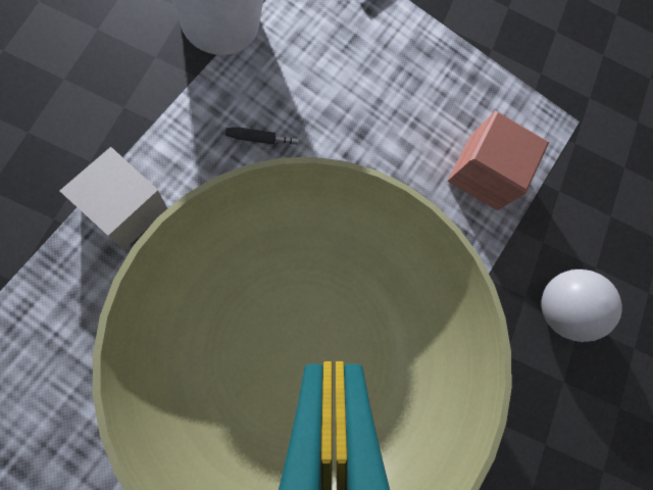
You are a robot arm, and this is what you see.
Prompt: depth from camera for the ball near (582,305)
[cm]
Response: Approximately 26.1 cm.

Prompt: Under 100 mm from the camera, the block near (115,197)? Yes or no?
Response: No.

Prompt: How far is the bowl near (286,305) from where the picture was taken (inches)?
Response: Approximately 10.6 in.

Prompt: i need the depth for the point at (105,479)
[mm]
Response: Approximately 242 mm.

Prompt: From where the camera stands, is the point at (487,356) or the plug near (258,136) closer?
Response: The point at (487,356).

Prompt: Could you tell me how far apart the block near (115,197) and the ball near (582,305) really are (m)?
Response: Approximately 0.241 m.

